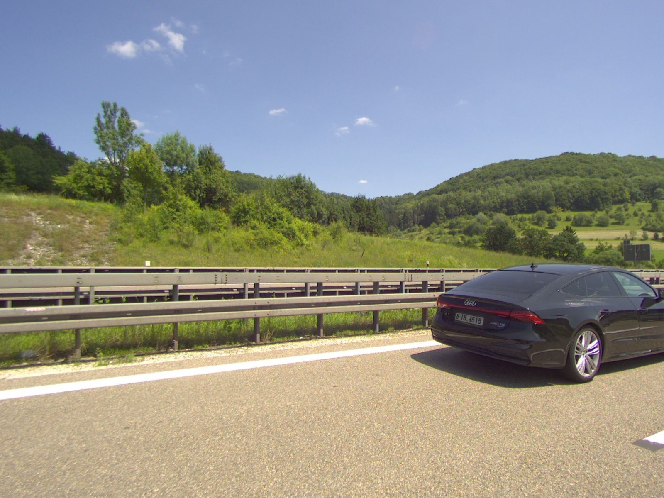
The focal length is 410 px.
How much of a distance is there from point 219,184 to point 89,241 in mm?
22049

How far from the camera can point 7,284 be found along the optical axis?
5.29 m

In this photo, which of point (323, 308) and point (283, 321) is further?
point (283, 321)

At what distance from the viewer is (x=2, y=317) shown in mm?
5137

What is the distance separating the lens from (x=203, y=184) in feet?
160

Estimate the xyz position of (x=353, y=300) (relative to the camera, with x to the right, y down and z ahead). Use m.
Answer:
(0.41, 0.94, 7.81)

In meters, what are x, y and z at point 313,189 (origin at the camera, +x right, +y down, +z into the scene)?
(-2.91, -8.86, 62.78)

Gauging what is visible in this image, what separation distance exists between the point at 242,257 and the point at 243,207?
7554 mm

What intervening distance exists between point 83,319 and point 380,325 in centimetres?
550

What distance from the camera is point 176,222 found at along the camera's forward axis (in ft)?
98.2

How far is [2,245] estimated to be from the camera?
2404 cm

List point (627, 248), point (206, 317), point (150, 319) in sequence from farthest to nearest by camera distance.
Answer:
point (627, 248)
point (206, 317)
point (150, 319)

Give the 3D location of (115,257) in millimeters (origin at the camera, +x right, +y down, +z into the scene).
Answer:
(-13752, 506, 25907)

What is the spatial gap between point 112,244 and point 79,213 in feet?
21.8

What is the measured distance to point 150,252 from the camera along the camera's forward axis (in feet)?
89.2

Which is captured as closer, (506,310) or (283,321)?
(506,310)

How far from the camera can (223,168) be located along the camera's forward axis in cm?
5132

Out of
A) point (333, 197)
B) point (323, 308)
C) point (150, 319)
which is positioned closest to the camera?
point (150, 319)

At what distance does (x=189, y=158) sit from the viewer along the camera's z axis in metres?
48.7

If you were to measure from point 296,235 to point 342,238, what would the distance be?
500 centimetres

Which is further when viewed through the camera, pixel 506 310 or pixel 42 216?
pixel 42 216

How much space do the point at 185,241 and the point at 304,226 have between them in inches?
445

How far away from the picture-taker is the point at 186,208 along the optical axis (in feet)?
111
